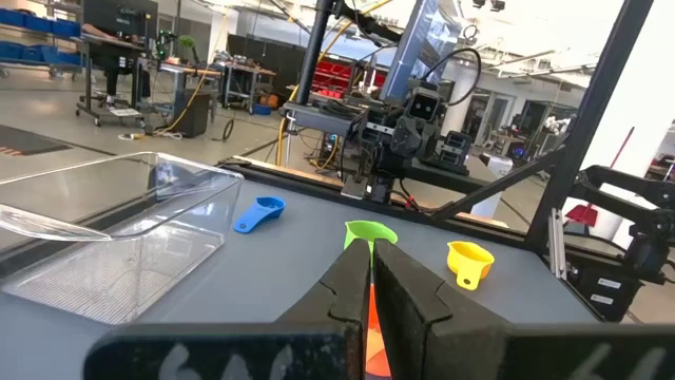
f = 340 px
<question>Now determine: the point at <563, 71> or the basket at pixel <111, 238>, which is farther from the camera?</question>
<answer>the point at <563, 71></answer>
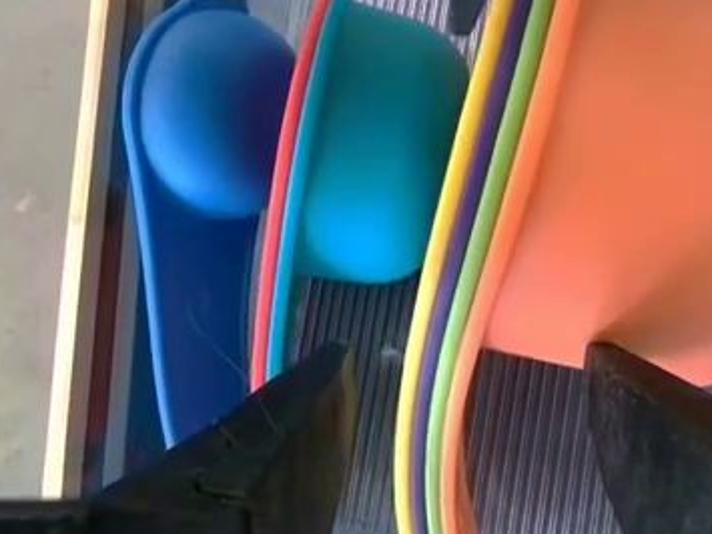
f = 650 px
<question>Now determine: the point at <470, 7> or the point at <664, 380>, which is farther from the camera?</question>
<answer>the point at <470, 7></answer>
